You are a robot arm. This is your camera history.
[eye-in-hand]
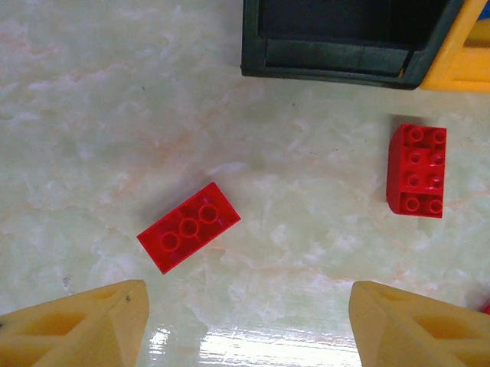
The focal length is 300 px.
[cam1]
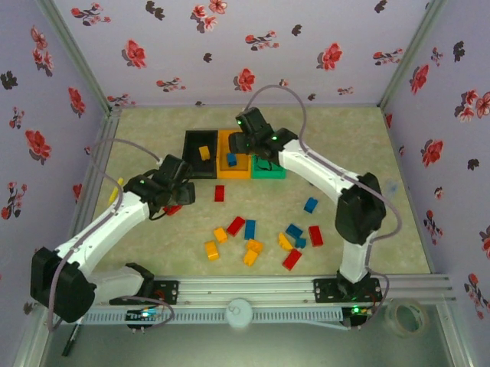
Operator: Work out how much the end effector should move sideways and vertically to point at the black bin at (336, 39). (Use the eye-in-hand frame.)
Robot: 2.1 in right and 2.4 in up in the gripper's own frame.
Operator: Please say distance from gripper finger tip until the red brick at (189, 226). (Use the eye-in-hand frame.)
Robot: I estimate 4.6 in.
